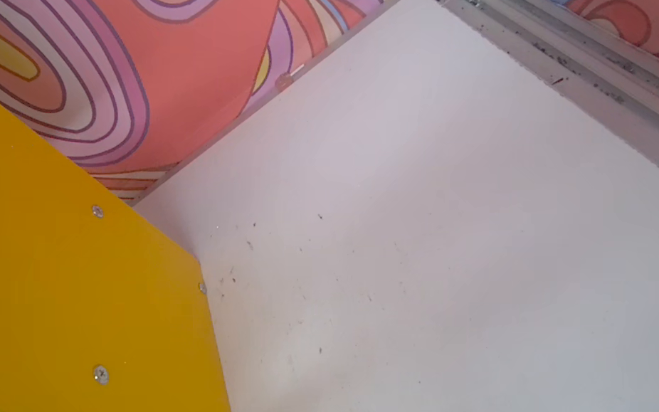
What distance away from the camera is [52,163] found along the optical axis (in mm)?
318

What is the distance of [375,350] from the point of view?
351 millimetres

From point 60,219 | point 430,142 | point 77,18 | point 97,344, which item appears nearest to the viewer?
point 97,344

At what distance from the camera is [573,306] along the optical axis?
315 millimetres

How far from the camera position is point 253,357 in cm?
38.9

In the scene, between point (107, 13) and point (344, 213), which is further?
point (107, 13)

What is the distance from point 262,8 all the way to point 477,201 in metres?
0.314

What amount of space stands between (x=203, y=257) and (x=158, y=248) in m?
0.073

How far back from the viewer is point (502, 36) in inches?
18.23

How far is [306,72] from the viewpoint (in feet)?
1.871

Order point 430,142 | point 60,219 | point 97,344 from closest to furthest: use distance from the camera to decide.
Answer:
point 97,344 < point 60,219 < point 430,142

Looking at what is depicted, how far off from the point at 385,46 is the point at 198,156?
0.244m

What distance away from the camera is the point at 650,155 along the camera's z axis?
349 mm

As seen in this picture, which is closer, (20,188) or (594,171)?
(20,188)

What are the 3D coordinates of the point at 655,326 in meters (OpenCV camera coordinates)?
(0.175, 0.061, 0.294)

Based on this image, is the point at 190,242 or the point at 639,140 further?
the point at 190,242

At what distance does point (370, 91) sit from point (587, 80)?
0.181 m

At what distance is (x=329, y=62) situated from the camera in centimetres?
54.0

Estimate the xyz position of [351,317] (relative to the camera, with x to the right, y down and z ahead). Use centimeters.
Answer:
(1.4, 7.8, 37.2)

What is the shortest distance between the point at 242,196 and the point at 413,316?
22.1 cm

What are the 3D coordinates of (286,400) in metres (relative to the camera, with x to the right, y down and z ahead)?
(-0.034, 0.133, 0.359)

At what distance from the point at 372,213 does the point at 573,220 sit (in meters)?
0.142

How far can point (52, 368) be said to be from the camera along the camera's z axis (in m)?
0.226
